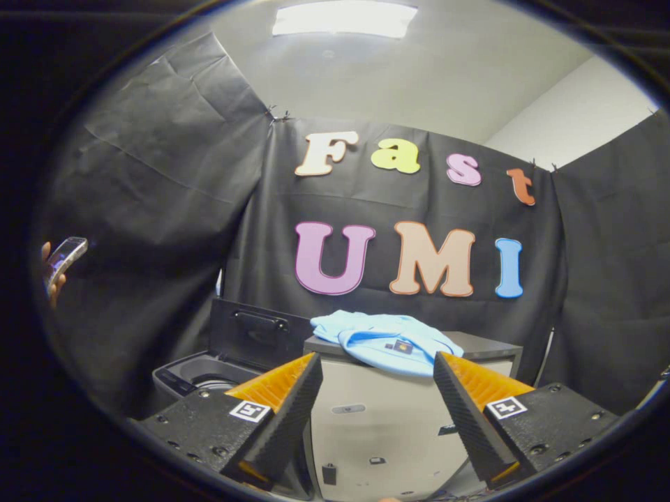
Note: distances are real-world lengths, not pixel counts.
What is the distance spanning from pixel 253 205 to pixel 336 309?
620mm

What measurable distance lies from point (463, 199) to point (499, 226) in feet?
0.752

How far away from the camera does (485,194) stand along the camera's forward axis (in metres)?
0.900

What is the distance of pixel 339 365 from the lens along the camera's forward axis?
0.334 m

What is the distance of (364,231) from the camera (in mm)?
891

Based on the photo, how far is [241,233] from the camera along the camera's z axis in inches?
36.15

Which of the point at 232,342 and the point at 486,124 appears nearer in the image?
the point at 232,342

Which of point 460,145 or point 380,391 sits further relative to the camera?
point 460,145

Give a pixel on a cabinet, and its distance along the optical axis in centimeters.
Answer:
(384,418), 29.6 centimeters

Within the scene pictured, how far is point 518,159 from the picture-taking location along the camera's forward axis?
952 mm

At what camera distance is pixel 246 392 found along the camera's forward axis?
0.289 ft

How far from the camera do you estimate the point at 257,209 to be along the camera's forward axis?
0.955 m

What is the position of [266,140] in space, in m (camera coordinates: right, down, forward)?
(-0.400, -0.668, 1.056)

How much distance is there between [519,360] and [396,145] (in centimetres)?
115.7

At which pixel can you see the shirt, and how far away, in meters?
(384,341), 0.333 meters

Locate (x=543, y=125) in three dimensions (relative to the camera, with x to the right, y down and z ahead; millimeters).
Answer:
(1569, -1250, 962)

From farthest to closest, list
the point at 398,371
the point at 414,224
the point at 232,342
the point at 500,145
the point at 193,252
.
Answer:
the point at 500,145 > the point at 414,224 > the point at 193,252 > the point at 232,342 > the point at 398,371

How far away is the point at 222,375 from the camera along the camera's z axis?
1.792 feet

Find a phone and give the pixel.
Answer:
(65, 256)

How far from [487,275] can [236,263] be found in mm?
1053
